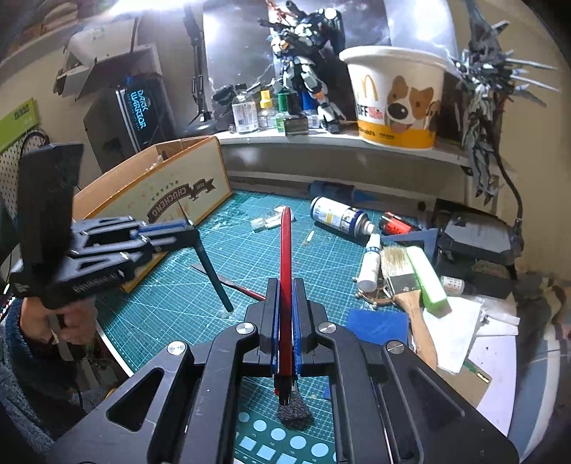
Answer this for the image: the point at (258, 368) closer to the camera than the point at (246, 174)? (Y/N)
Y
Check whether the distance from the camera to the point at (278, 303) exceeds 200 mm. (Y/N)
N
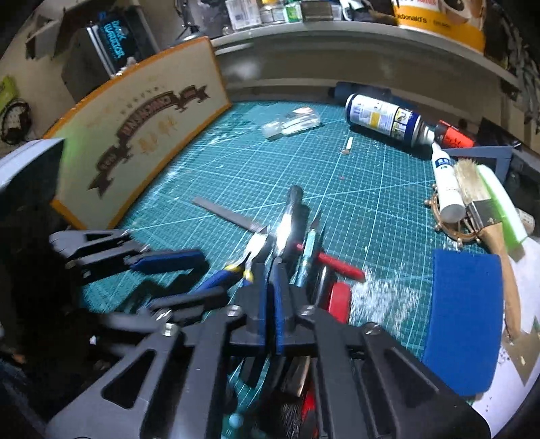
Answer this for the image: the point at (392, 345) closer to the camera than the point at (338, 65)? (Y/N)
Y
Check whether the distance from the camera to the point at (288, 382) exceeds 60 mm. (Y/N)
Y
